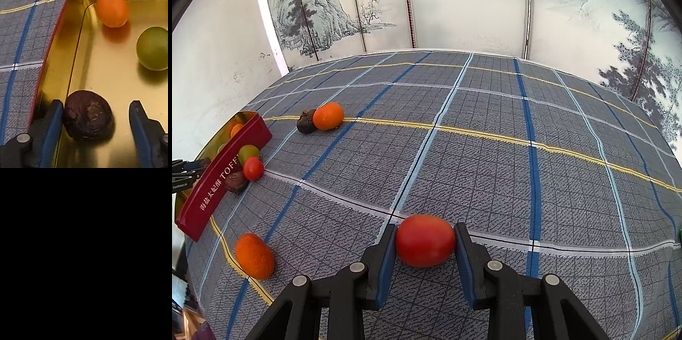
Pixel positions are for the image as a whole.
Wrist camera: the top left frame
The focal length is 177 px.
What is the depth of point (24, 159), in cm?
6.4
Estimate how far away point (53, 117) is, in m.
0.10
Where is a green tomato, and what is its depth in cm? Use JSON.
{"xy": [157, 48], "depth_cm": 12.7}
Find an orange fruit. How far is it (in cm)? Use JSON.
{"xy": [112, 8], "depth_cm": 16.4}
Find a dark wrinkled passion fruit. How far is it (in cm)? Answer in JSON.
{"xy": [88, 118], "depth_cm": 11.0}
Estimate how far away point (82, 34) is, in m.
0.19
